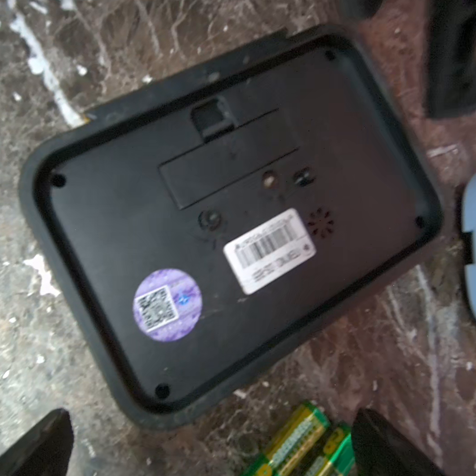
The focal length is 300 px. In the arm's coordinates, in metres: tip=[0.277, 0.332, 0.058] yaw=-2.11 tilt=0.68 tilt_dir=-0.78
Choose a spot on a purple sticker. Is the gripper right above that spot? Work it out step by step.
Purple sticker: at (167, 302)
Spot straight below the gripper: (207, 416)
Gap right in the picture ≈ -0.015 m
Gap up in the picture ≈ 0.035 m
Picture right, in the arm's axes = (cos(yaw), sin(yaw)) = (cos(-2.11), sin(-2.11)) = (-0.513, -0.858)
Picture up, in the arm's axes = (-sin(yaw), cos(yaw)) = (0.858, -0.513)
Move = gap right · picture right + gap up · picture up = -0.015 · (-0.513, -0.858) + 0.035 · (0.858, -0.513) = (0.038, -0.005) m
New position = tip + move = (0.277, 0.332) + (0.038, -0.005) = (0.315, 0.327) m
Distance to move = √(0.038² + (-0.005)²) = 0.038 m
Lined up (within 0.02 m)? 0.038 ≥ 0.02, so no
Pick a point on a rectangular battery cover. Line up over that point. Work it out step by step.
Rectangular battery cover: at (296, 116)
Spot straight below the gripper: (207, 416)
Gap right in the picture ≈ 0.034 m
Gap up in the picture ≈ 0.105 m
Picture right, in the arm's axes = (cos(yaw), sin(yaw)) = (cos(-2.11), sin(-2.11)) = (-0.513, -0.858)
Picture up, in the arm's axes = (-sin(yaw), cos(yaw)) = (0.858, -0.513)
Move = gap right · picture right + gap up · picture up = 0.034 · (-0.513, -0.858) + 0.105 · (0.858, -0.513) = (0.073, -0.083) m
New position = tip + move = (0.277, 0.332) + (0.073, -0.083) = (0.350, 0.249) m
Distance to move = √(0.073² + (-0.083)²) = 0.111 m
Already lined up (within 0.02 m)? 0.111 ≥ 0.02, so no
